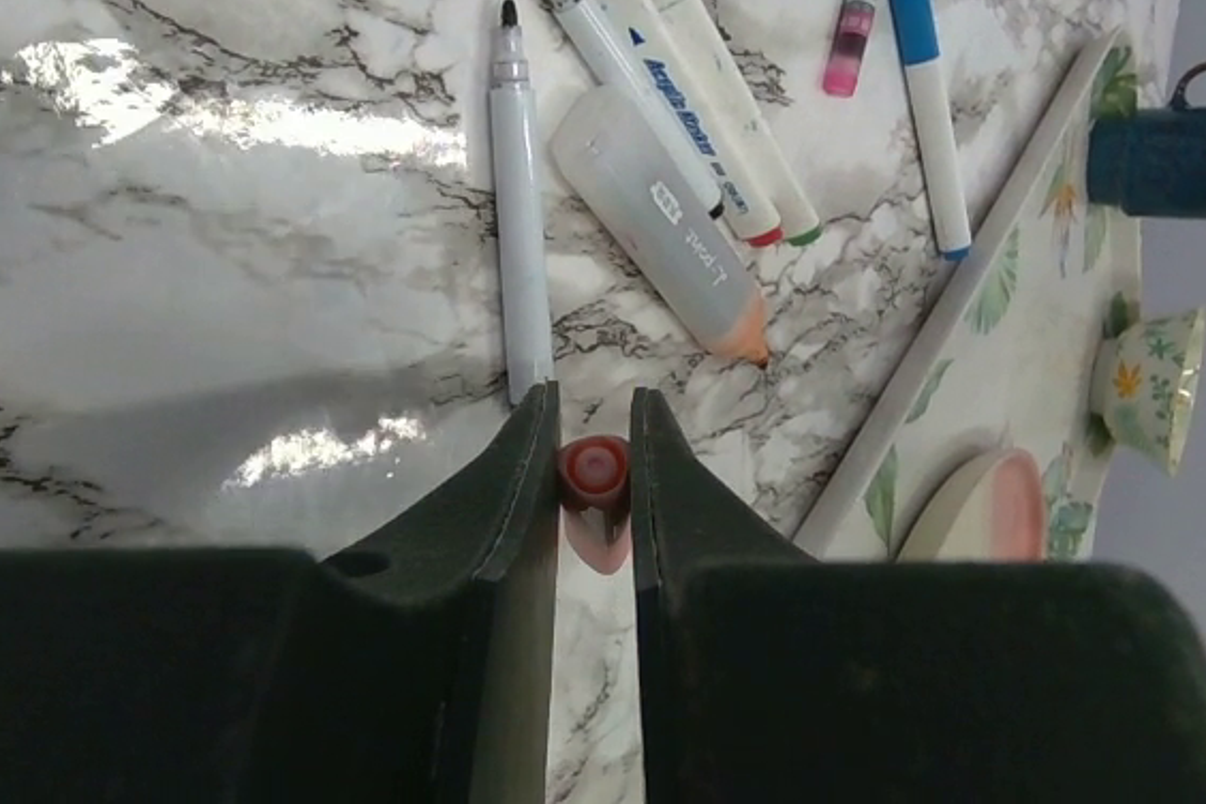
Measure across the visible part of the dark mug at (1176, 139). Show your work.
Physical span ≈ 7.3 cm
Opposite edges: (1176, 90), (1176, 217)
Span in the image = 217 - 90 = 127 px
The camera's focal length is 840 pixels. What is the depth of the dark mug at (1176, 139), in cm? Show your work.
Depth = focal length * physical span / span in the image = 840 * 7.3 / 127 = 48.3 cm
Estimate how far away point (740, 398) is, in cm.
25.7
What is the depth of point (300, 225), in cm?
14.4
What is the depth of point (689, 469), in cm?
10.3
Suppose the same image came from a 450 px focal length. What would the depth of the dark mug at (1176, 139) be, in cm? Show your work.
Depth = focal length * physical span / span in the image = 450 * 7.3 / 127 = 25.9 cm
